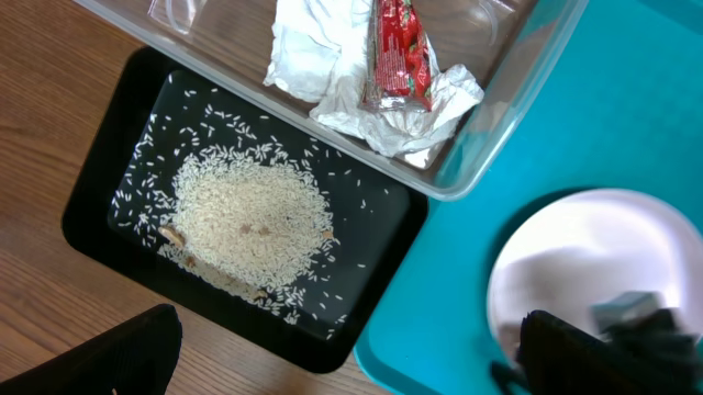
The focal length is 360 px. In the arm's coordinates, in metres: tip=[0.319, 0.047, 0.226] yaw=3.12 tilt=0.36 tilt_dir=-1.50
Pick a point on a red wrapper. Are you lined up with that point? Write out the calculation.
Red wrapper: pixel (399, 78)
Spot straight below the gripper: (359, 212)
Error right in the picture: about 0.028 m
Error up in the picture: about 0.107 m
Picture right, in the arm's axes = (cos(yaw), sin(yaw)) = (cos(3.12), sin(3.12)) = (-1.000, 0.022)
Picture up, in the arm's axes = (-sin(yaw), cos(yaw)) = (-0.022, -1.000)
Move = error right * picture right + error up * picture up = 0.028 * (-1.000, 0.022) + 0.107 * (-0.022, -1.000) = (-0.030, -0.106) m
Goal = tip + move = (0.319, 0.047) + (-0.030, -0.106) = (0.289, -0.059) m
Length of the move = sqrt((-0.030)^2 + (-0.106)^2) = 0.110 m
Lined up (within 0.02 m)? 0.110 >= 0.02, so no
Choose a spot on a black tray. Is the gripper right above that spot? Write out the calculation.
Black tray: pixel (377, 234)
Spot straight below the gripper: (359, 212)
Error right in the picture: about 0.016 m
Error up in the picture: about -0.021 m
Picture right, in the arm's axes = (cos(yaw), sin(yaw)) = (cos(3.12), sin(3.12)) = (-1.000, 0.022)
Picture up, in the arm's axes = (-sin(yaw), cos(yaw)) = (-0.022, -1.000)
Move = error right * picture right + error up * picture up = 0.016 * (-1.000, 0.022) + (-0.021) * (-0.022, -1.000) = (-0.016, 0.021) m
Goal = tip + move = (0.319, 0.047) + (-0.016, 0.021) = (0.303, 0.068) m
Length of the move = sqrt((-0.016)^2 + 0.021^2) = 0.026 m
Lined up (within 0.02 m)? 0.026 >= 0.02, so no
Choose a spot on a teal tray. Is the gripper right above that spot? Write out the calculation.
Teal tray: pixel (609, 135)
Spot straight below the gripper: (359, 212)
Error right in the picture: about 0.217 m
Error up in the picture: about 0.071 m
Picture right, in the arm's axes = (cos(yaw), sin(yaw)) = (cos(3.12), sin(3.12)) = (-1.000, 0.022)
Picture up, in the arm's axes = (-sin(yaw), cos(yaw)) = (-0.022, -1.000)
Move = error right * picture right + error up * picture up = 0.217 * (-1.000, 0.022) + 0.071 * (-0.022, -1.000) = (-0.219, -0.066) m
Goal = tip + move = (0.319, 0.047) + (-0.219, -0.066) = (0.100, -0.019) m
Length of the move = sqrt((-0.219)^2 + (-0.066)^2) = 0.229 m
Lined up (within 0.02 m)? 0.229 >= 0.02, so no
